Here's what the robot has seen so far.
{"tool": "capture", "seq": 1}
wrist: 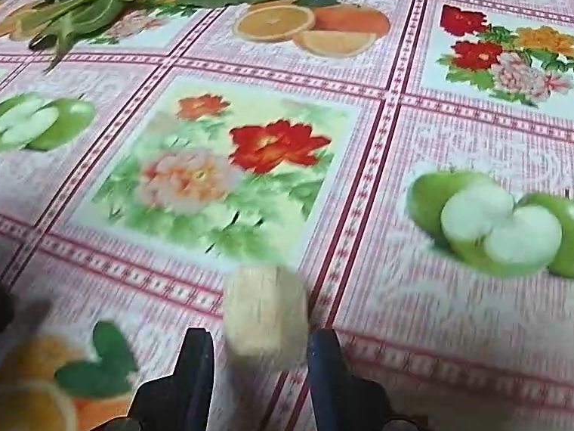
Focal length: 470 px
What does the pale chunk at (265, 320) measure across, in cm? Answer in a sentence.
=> It measures about 2.5 centimeters.
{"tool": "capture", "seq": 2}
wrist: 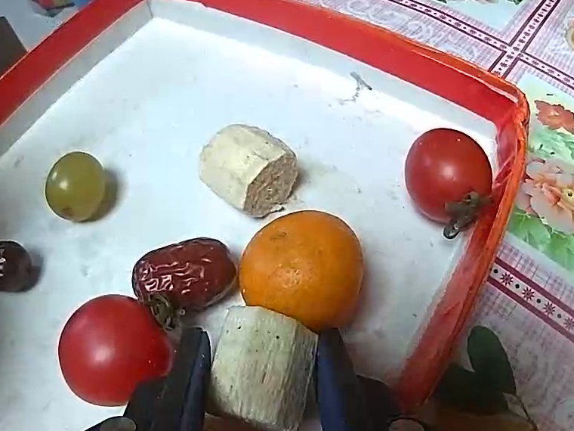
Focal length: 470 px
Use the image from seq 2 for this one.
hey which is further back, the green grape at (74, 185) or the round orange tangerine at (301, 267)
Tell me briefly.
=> The green grape, by depth.
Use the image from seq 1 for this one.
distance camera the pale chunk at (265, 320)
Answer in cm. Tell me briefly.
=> Somewhere near 13.2 centimeters.
